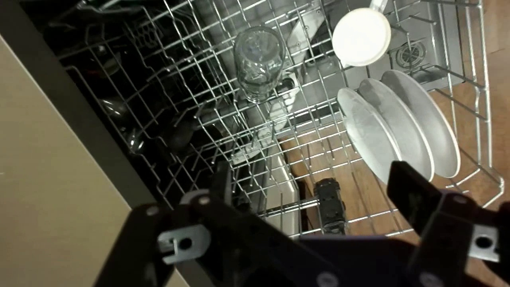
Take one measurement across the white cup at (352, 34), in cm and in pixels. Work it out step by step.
True size ≈ 8.1 cm
Edge pixels: (332, 38), (390, 29)
Apparent size = √((390 - 332)² + (38 - 29)²) = 59 px
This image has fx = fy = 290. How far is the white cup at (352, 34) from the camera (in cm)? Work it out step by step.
Distance from the camera = focal length × true size / apparent size = 290 × 8.1 / 59 = 39.8 cm
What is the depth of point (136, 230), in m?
0.096
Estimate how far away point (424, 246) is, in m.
0.084
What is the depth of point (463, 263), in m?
0.078
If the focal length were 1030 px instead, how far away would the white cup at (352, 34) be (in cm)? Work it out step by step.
Distance from the camera = focal length × true size / apparent size = 1030 × 8.1 / 59 = 141.4 cm
